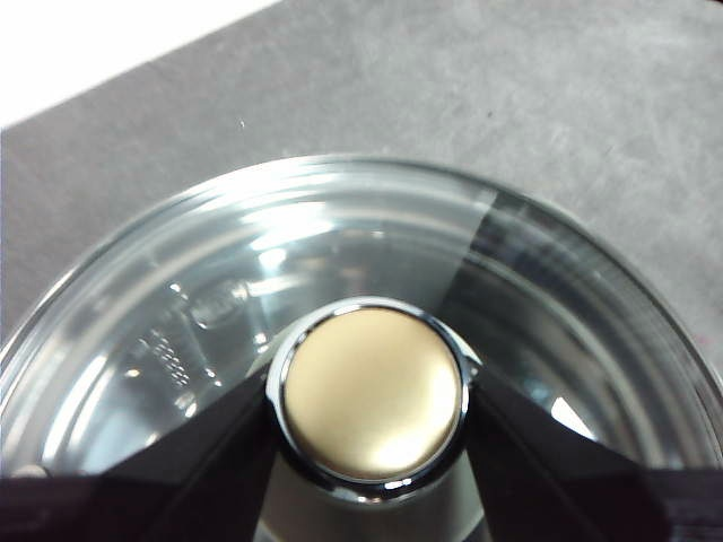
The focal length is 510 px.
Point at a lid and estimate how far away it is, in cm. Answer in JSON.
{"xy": [179, 307], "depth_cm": 20.1}
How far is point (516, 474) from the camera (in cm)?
9.0
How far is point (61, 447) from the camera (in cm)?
16.9
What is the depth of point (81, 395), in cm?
17.8
